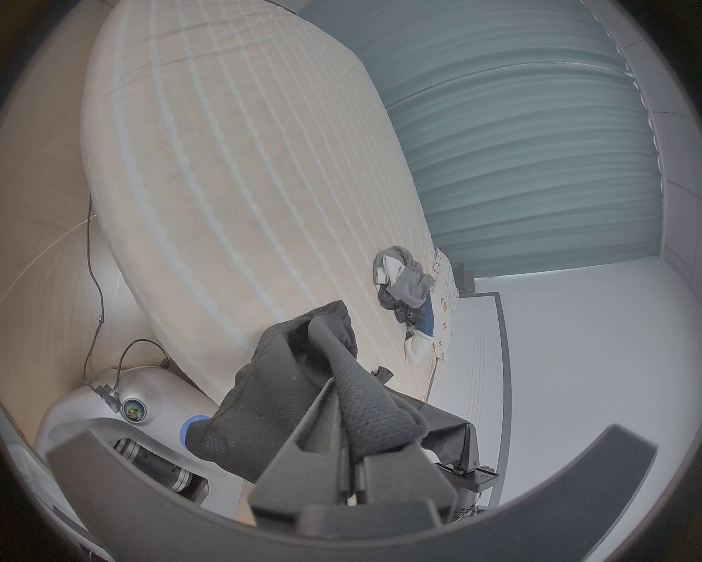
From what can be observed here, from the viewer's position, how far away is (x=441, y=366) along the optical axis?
999mm

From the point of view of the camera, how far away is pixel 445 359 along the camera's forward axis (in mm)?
1028

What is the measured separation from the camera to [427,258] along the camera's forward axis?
3.822 feet

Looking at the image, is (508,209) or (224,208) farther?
(508,209)

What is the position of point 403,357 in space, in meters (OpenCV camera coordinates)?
(0.215, 0.308, 0.718)

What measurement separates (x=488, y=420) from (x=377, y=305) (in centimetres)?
78.5

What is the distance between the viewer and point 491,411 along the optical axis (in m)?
0.647

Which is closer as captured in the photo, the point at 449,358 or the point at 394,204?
the point at 394,204

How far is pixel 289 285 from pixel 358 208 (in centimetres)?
34.4

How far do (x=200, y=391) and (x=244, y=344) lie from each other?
3.78 inches

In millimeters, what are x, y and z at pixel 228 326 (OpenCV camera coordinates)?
(-178, 66, 243)

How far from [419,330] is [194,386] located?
70.0 cm

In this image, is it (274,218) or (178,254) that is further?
(274,218)

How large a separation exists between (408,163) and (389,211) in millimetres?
1024

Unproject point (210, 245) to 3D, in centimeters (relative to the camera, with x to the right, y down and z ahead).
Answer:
(-20.0, -5.0, 23.2)

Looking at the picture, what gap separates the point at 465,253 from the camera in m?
1.624

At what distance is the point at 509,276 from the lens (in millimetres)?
1433

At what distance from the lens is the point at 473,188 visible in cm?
127.8

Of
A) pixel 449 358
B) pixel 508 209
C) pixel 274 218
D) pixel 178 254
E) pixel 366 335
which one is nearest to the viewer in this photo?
pixel 178 254

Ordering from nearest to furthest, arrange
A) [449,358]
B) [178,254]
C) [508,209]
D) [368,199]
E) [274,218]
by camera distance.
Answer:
[178,254] → [274,218] → [368,199] → [449,358] → [508,209]

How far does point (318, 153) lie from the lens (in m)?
0.430

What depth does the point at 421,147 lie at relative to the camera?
4.251 feet

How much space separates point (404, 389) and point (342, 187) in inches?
30.50
